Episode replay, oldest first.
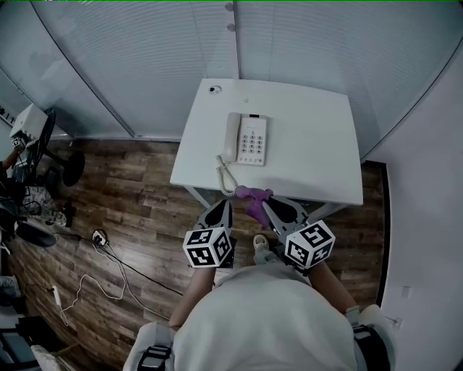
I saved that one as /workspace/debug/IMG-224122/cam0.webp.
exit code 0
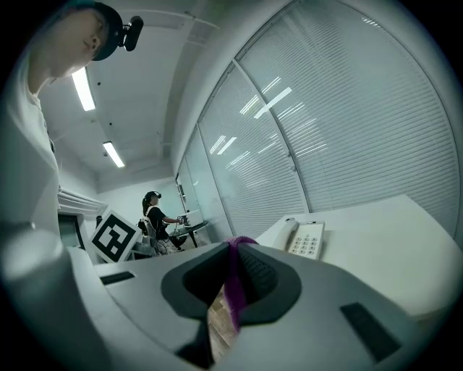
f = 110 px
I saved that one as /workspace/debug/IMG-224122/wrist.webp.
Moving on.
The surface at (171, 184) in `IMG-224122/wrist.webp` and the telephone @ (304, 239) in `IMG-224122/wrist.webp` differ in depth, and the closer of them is the telephone @ (304, 239) in `IMG-224122/wrist.webp`.
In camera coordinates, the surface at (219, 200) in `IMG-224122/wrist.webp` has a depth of 1.62 metres.
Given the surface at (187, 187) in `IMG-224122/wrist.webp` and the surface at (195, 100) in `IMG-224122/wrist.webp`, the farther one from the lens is the surface at (187, 187) in `IMG-224122/wrist.webp`.
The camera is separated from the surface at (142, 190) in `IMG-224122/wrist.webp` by 3.49 metres.
